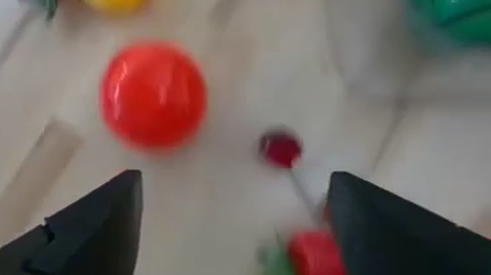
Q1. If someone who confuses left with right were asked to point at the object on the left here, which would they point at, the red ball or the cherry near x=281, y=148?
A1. the cherry

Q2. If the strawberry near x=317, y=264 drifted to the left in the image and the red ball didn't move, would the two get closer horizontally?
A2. yes

